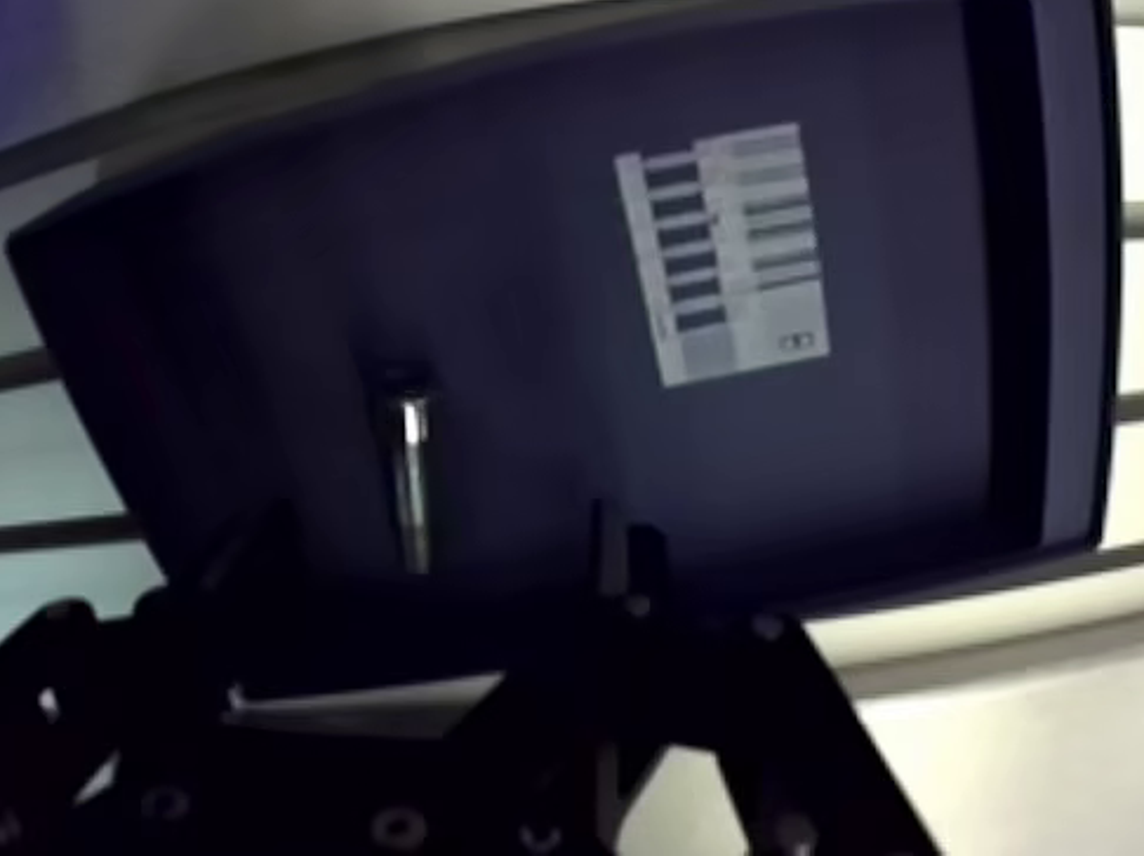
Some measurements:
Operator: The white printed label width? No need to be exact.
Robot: about 4 cm
